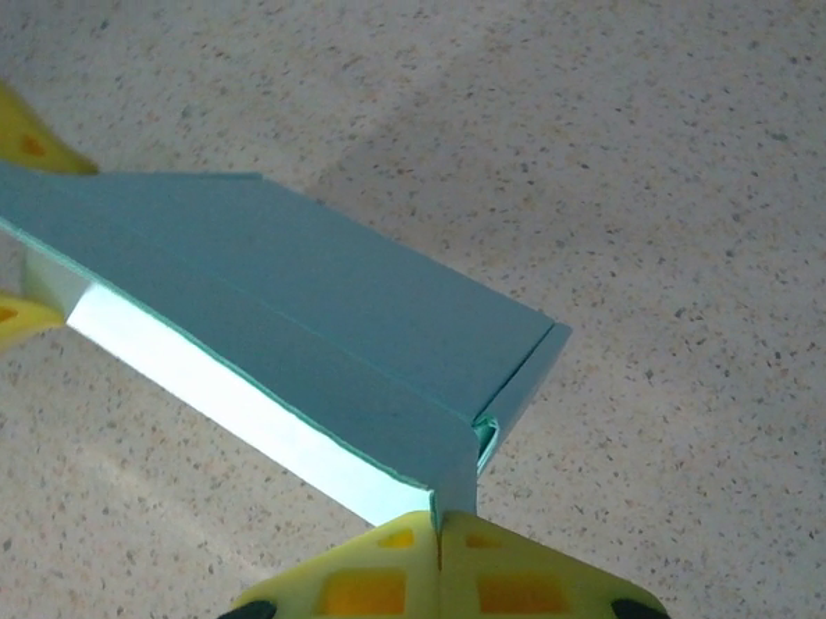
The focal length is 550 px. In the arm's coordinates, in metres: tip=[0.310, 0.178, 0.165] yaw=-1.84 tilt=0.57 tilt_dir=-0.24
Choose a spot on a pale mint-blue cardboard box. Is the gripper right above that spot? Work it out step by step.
Pale mint-blue cardboard box: at (362, 360)
Where the gripper would land: (447, 454)
Gap right in the image: about -0.015 m
Gap up in the image: about 0.032 m
Image right, in the arm's axes = (cos(yaw), sin(yaw)) = (cos(-1.84), sin(-1.84)) = (-0.266, -0.964)
Image up, in the arm's axes = (-sin(yaw), cos(yaw)) = (0.964, -0.266)
Move = gap right * image right + gap up * image up = -0.015 * (-0.266, -0.964) + 0.032 * (0.964, -0.266) = (0.035, 0.006) m
Goal = tip + move = (0.310, 0.178) + (0.035, 0.006) = (0.345, 0.184) m
Distance to move = sqrt(0.035^2 + 0.006^2) = 0.036 m
Lined up (within 0.02 m)? 0.036 >= 0.02, so no
